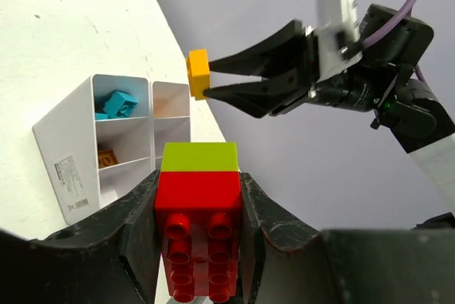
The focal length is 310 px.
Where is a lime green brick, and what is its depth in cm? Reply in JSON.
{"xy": [181, 156], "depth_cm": 13.7}
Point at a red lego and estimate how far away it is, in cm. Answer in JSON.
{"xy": [198, 204], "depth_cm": 11.5}
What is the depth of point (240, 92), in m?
0.352
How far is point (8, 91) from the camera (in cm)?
39.3
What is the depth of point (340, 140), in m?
0.770
